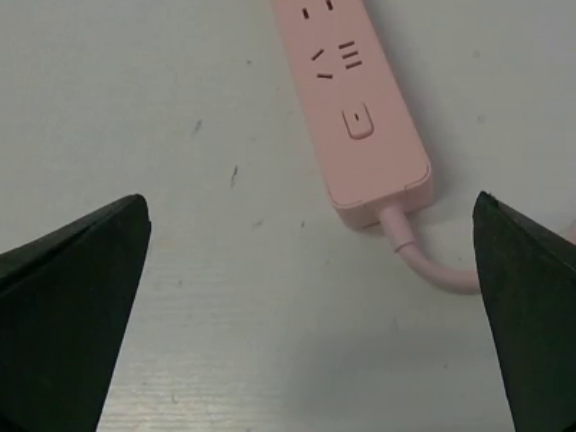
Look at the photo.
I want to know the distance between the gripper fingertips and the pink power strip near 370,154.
9.0 cm
